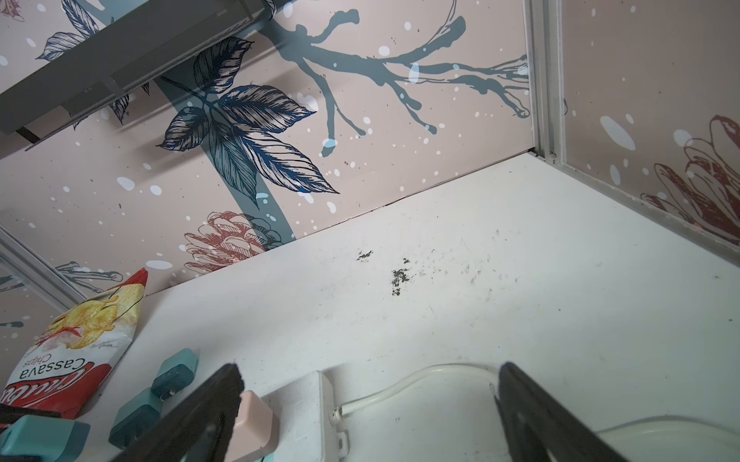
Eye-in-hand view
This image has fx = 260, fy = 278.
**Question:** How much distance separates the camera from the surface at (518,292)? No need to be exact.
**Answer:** 27 cm.

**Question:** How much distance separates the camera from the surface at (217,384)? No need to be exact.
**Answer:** 8 cm.

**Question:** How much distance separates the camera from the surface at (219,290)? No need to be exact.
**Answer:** 53 cm.

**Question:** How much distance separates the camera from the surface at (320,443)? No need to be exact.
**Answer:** 20 cm.

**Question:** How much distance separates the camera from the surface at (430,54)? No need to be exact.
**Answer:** 46 cm.

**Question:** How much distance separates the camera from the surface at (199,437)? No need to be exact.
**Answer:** 7 cm.

